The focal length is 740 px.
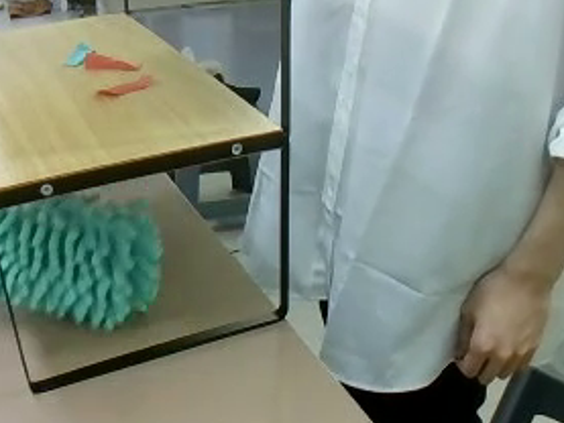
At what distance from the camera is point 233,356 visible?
0.542 metres

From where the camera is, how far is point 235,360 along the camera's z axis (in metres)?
0.536

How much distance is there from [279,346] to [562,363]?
846 mm

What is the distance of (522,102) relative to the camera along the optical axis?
574mm

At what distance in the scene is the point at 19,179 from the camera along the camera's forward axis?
434mm

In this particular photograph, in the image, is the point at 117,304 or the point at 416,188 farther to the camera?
the point at 416,188

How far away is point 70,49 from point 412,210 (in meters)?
0.360

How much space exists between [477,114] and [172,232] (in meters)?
0.308

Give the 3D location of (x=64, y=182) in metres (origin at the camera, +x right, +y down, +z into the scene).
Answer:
(-0.135, -0.020, 0.443)

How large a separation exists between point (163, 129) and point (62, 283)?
146 millimetres

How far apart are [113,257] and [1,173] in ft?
0.422

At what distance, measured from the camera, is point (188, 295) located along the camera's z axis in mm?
609

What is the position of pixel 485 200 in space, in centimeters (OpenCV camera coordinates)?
(17.5, -1.1, 61.4)

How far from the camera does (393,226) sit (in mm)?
668

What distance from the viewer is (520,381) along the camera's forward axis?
4.084ft

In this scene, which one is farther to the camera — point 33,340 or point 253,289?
point 253,289

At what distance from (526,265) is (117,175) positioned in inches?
14.12

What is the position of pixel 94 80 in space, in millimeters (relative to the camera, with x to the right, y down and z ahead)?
(-158, -113, 601)

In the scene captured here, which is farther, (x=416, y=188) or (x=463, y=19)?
(x=416, y=188)

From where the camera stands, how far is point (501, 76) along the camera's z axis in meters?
0.568

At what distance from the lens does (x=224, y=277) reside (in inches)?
25.01
